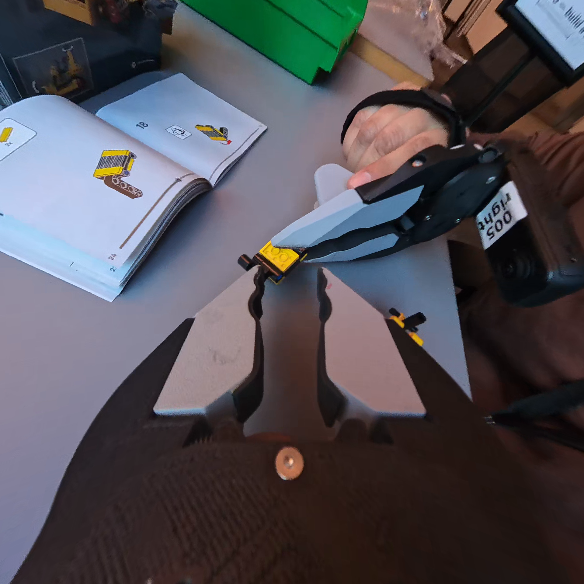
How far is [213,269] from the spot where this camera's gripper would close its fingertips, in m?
0.060

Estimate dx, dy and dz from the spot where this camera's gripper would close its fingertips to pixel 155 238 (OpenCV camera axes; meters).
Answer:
(-0.085, -0.018, 0.001)

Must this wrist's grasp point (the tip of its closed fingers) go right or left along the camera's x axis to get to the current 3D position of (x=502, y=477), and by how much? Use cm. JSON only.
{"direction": "right", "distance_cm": 4.4}

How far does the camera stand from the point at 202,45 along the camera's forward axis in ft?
0.964

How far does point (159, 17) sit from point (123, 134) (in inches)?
5.34

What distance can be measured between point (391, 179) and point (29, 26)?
0.230m

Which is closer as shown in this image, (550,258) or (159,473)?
(159,473)

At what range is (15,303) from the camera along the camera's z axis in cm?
12.6

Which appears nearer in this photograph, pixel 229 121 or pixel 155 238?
pixel 155 238

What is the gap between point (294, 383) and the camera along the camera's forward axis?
0.524 ft

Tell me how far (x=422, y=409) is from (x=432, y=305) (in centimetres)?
20.5

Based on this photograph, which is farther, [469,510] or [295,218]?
[295,218]

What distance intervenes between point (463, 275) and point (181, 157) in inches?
15.58

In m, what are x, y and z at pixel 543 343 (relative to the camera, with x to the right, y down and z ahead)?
(0.232, 0.047, 0.227)

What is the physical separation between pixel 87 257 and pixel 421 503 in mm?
173

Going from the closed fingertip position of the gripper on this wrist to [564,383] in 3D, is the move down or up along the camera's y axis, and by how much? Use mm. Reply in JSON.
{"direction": "down", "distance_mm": 93}

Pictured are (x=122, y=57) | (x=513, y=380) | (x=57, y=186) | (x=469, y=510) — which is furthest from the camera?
(x=513, y=380)

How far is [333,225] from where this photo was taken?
0.158 m

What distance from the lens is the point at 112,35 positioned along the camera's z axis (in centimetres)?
19.0

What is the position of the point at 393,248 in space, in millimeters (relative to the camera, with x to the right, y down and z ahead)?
(87, -38, 211)

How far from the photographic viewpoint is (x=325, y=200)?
0.170 metres

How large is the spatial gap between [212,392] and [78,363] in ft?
0.343

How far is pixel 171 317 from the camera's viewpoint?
150mm

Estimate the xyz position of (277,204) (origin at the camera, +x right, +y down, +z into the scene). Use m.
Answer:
(-0.013, -0.081, 0.225)

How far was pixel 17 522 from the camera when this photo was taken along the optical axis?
0.318ft

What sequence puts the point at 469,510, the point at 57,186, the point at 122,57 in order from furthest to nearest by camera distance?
1. the point at 122,57
2. the point at 57,186
3. the point at 469,510

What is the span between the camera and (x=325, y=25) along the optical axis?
29.6cm
